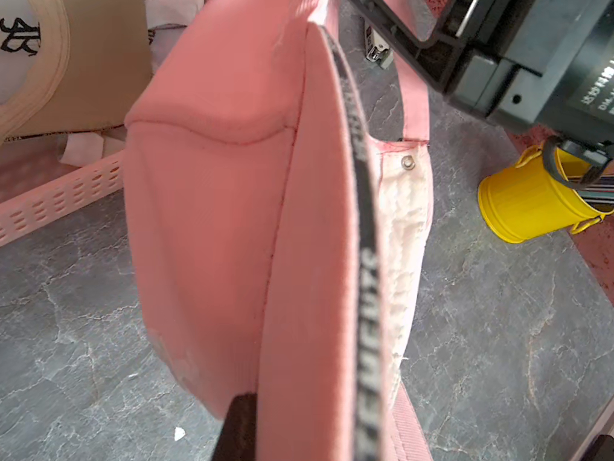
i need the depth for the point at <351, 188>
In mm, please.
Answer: 71 millimetres or so.
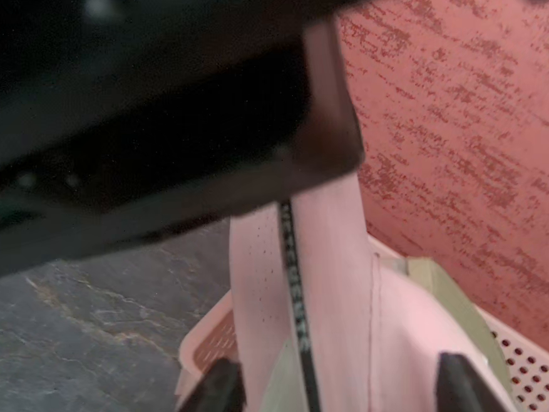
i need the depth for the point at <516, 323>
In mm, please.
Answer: 497 millimetres or so.
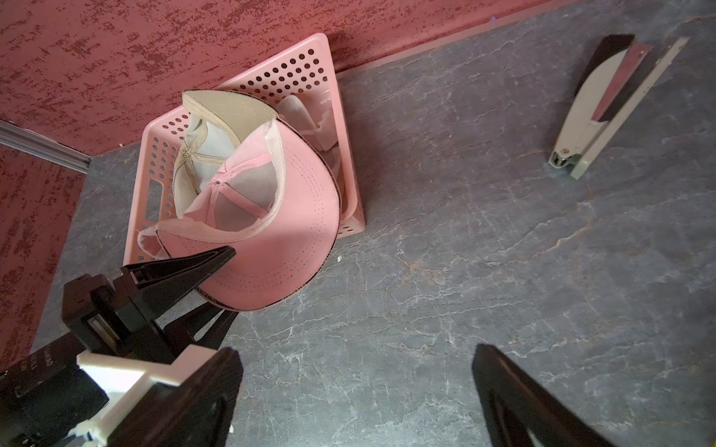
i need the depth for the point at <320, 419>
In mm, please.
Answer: 287 millimetres or so.
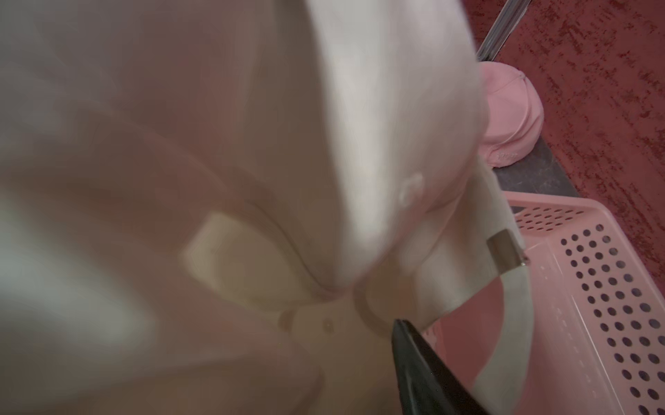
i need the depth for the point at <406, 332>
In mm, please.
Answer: 88 millimetres or so.
